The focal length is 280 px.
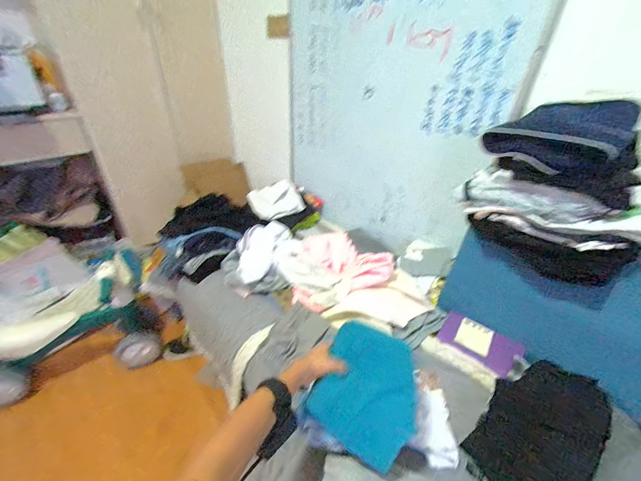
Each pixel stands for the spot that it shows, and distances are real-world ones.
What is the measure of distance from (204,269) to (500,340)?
0.951 m

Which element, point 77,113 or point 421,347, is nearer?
point 421,347

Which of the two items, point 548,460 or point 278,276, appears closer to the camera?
point 548,460

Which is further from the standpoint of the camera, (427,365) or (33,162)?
(33,162)

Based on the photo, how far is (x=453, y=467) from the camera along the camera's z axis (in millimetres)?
505

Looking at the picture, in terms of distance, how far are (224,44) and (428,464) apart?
1852 mm

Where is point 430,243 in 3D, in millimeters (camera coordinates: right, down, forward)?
(391, 9, 985)

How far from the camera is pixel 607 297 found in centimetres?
61.2

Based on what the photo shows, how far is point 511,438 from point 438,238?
57.2 centimetres

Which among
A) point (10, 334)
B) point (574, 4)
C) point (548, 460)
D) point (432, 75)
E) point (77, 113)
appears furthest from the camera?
point (77, 113)

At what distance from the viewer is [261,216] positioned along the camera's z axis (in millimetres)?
1154

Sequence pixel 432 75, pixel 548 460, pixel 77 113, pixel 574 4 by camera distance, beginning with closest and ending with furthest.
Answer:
pixel 548 460
pixel 574 4
pixel 432 75
pixel 77 113

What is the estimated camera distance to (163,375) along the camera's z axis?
1120 mm

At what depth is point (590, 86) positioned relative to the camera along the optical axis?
665 mm

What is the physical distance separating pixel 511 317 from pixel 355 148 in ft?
2.723

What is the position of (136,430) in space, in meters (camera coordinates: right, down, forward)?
(-0.749, 0.773, 1.130)

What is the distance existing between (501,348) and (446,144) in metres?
0.606

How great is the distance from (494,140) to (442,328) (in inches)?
19.04

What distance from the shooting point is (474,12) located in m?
0.709

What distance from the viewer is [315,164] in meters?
1.343

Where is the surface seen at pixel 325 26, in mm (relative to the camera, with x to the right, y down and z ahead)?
(16, -773, 1003)

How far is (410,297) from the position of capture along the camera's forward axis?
812 millimetres

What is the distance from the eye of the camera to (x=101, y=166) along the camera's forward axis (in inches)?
62.44
